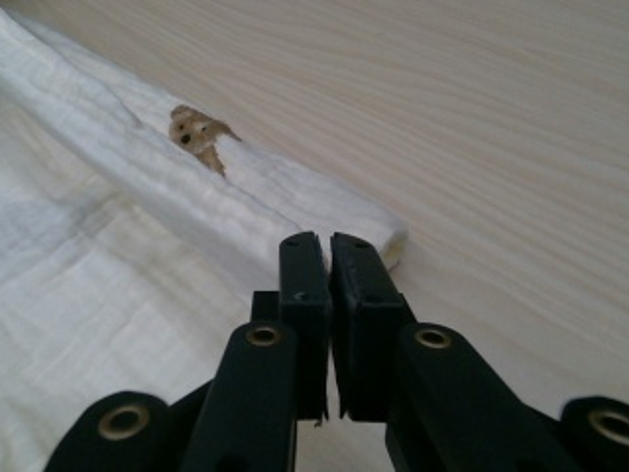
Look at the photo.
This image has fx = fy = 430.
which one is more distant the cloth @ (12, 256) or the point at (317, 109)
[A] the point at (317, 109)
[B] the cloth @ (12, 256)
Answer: [A] the point at (317, 109)
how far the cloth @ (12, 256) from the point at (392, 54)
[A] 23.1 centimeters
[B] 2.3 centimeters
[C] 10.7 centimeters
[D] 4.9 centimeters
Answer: [A] 23.1 centimeters
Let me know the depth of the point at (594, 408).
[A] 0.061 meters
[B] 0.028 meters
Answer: [A] 0.061 meters
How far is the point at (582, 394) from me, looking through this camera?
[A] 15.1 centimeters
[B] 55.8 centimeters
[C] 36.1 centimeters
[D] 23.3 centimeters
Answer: [A] 15.1 centimeters
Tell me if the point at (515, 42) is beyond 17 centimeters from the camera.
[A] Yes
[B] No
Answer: [A] Yes
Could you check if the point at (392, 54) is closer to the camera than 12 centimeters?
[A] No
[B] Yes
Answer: [A] No
